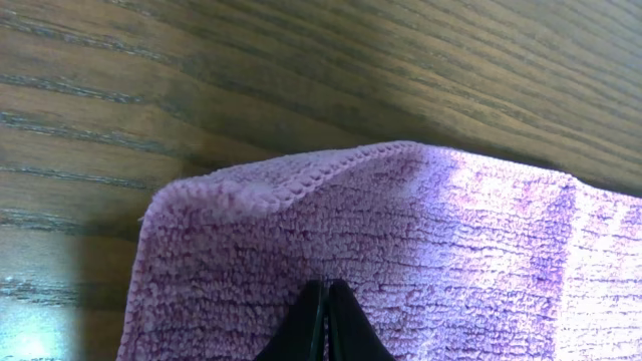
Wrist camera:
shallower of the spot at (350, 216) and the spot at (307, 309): The spot at (307, 309)
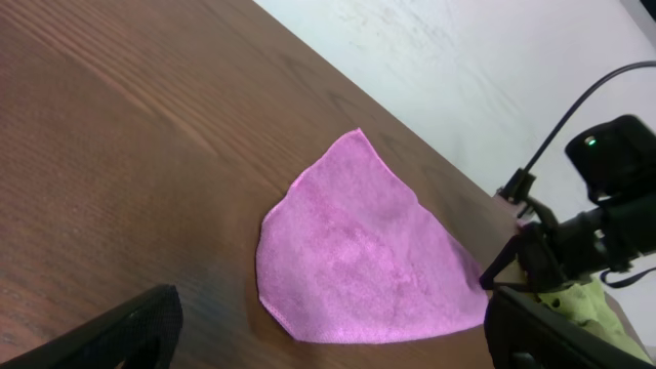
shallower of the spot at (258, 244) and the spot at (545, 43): The spot at (258, 244)
